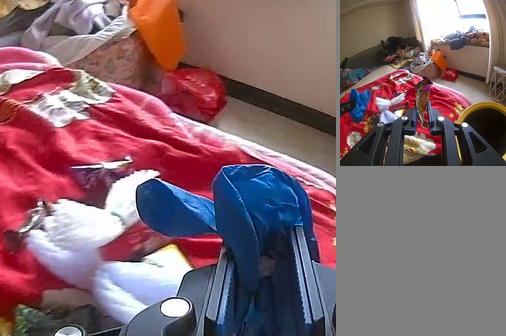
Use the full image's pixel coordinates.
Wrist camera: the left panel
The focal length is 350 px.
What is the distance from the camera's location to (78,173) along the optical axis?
36.7cm

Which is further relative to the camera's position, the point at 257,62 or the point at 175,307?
the point at 257,62

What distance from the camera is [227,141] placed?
1.593 ft

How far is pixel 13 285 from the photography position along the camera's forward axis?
26.4 centimetres

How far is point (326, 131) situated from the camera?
1581 mm

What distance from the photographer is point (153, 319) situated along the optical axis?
0.248 feet

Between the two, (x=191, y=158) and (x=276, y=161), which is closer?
(x=191, y=158)

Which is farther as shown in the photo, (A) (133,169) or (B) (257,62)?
(B) (257,62)

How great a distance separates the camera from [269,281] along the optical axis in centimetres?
10.4

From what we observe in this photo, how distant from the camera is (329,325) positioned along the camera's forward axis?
0.222 feet

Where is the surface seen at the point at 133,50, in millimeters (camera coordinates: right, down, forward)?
(-172, -514, 1493)

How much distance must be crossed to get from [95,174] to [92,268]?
5.11 inches

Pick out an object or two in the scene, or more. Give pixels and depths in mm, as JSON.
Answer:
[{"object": "crumpled blue plastic bag", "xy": [259, 208], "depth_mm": 112}, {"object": "purple wrapper", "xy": [101, 171], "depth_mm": 376}]

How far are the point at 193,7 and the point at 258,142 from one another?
0.782 metres

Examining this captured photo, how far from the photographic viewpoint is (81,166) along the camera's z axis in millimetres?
369

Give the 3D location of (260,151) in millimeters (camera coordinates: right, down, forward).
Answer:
(138, -24, 508)

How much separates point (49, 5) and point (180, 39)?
2.291 ft

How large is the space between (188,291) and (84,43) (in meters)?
1.445
